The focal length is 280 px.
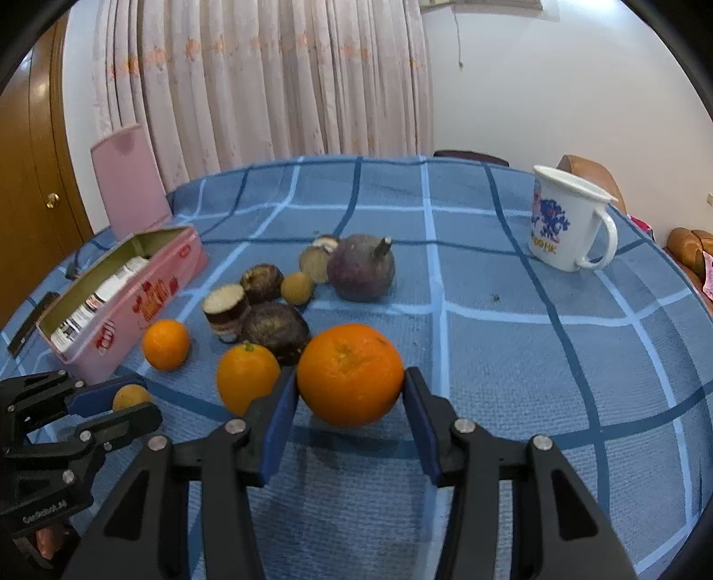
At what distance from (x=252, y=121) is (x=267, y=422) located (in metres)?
1.397

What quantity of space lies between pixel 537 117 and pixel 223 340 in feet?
8.481

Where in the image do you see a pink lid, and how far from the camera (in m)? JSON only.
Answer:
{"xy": [129, 179], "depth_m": 0.336}

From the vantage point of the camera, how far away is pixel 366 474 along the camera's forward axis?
0.361ft

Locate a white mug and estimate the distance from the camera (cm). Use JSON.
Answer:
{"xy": [562, 223], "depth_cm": 19.9}

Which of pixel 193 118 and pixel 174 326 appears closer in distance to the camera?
pixel 174 326

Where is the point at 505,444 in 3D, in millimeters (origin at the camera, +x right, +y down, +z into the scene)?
(50, 44, 68)

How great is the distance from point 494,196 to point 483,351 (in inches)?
11.04

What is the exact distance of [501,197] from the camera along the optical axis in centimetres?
32.5

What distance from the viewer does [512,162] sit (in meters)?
1.821

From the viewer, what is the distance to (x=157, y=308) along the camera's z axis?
0.699 ft

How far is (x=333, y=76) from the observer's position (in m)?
1.162

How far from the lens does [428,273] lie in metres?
0.224

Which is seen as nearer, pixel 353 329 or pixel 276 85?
pixel 353 329

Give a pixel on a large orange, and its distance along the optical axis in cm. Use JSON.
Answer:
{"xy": [350, 357], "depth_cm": 10.4}

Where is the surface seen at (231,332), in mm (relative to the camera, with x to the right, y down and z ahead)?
(-81, 19, 177)

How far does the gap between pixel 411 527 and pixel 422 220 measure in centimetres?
30.9

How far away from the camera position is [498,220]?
12.20 inches

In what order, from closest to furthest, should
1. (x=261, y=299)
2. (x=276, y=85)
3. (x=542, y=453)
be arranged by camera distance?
(x=542, y=453), (x=261, y=299), (x=276, y=85)

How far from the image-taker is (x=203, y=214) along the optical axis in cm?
43.4
